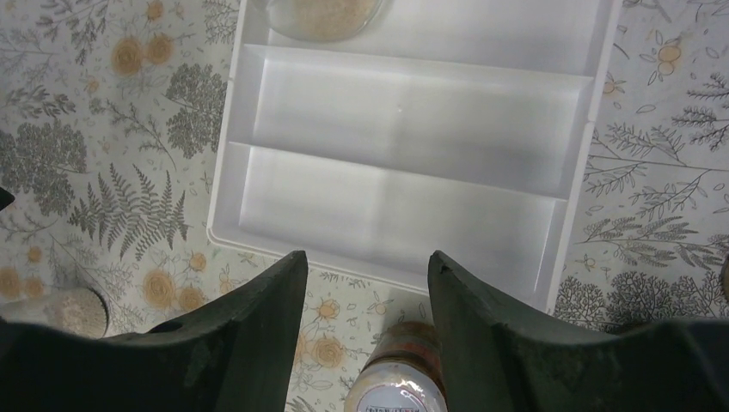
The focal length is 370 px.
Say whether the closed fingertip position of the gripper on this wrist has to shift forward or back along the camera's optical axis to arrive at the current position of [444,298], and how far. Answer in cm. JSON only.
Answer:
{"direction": "back", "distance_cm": 3.4}

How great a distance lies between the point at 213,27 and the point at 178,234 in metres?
0.202

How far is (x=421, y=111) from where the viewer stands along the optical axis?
0.295 meters

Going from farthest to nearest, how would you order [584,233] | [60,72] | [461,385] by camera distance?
[60,72] > [584,233] > [461,385]

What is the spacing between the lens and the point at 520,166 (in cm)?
27.8

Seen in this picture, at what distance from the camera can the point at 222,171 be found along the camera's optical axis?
0.303 metres

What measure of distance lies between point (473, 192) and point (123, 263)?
0.357m

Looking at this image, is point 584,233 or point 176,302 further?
point 176,302

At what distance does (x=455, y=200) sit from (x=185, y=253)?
0.263 metres

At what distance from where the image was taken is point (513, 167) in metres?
0.280

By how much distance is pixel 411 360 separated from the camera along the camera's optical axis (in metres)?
0.230

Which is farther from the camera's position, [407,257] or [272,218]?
[272,218]

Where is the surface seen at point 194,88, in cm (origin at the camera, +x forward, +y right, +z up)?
(35.3, -16.6, 11.7)

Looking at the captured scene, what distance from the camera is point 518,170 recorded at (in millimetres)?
279

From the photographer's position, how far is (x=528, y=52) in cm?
27.4

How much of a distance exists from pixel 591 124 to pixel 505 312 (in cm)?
19.9

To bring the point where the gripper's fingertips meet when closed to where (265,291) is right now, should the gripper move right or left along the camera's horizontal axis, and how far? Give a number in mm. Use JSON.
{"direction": "left", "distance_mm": 26}

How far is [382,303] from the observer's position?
1.028 ft

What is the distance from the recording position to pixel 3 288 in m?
0.433

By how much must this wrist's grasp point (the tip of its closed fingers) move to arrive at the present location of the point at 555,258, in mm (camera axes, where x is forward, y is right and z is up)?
(89, 122, -13)

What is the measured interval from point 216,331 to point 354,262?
0.814 feet

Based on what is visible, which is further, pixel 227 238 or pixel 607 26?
pixel 227 238

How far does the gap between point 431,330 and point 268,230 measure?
0.165 metres

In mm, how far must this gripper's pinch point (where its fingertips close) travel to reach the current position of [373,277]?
129

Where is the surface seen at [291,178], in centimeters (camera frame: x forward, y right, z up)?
(32.8, -6.7, 2.9)

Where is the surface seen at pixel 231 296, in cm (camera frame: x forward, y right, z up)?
(9.6, -3.5, -2.2)

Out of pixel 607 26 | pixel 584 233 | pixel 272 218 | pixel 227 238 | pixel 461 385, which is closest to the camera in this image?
pixel 461 385
